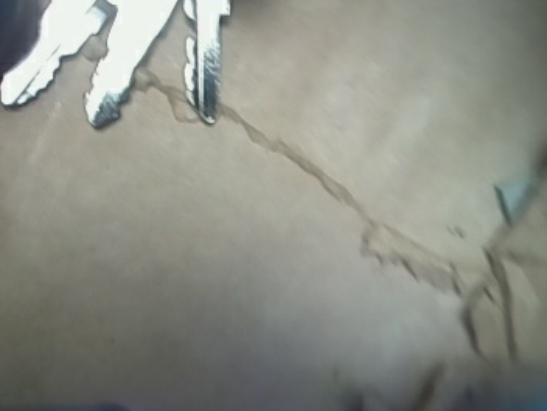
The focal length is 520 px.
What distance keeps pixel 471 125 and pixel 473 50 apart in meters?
0.016

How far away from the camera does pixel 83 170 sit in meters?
0.108

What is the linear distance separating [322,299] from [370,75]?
47 millimetres

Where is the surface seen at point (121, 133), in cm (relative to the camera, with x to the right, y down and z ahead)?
(-3.1, -1.4, 10.8)

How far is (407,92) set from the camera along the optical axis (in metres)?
0.106

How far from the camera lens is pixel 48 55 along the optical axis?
0.352 ft

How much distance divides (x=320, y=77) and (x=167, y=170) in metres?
0.037

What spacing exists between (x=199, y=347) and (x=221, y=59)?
5.9 cm

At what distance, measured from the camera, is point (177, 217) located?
4.22 inches

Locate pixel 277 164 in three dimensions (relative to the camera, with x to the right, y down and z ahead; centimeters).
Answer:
(0.1, -0.8, 10.7)

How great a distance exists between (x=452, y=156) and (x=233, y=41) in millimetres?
51

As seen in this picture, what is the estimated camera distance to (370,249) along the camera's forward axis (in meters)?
0.104

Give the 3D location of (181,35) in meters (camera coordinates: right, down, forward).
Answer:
(-0.018, -0.034, 0.107)

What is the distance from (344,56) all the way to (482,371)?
0.071 metres

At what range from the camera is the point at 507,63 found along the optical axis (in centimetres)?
10.5

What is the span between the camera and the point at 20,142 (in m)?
0.108

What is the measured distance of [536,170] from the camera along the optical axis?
0.335 ft

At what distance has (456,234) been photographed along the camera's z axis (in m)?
0.103
